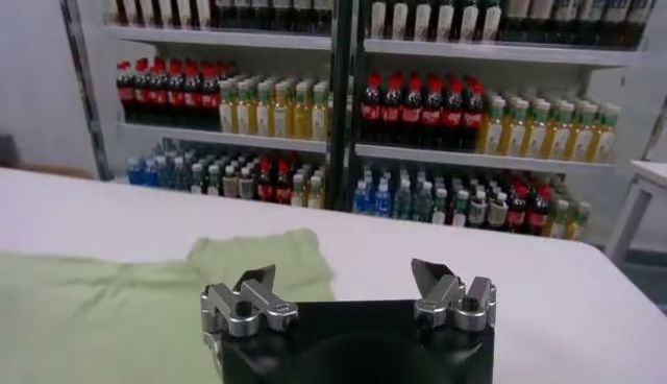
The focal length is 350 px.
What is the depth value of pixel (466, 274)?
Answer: 0.5 m
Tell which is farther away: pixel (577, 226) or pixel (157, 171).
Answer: Pixel (157, 171)
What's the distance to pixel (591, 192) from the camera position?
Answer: 1.4 m
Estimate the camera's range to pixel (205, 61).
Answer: 1.5 m
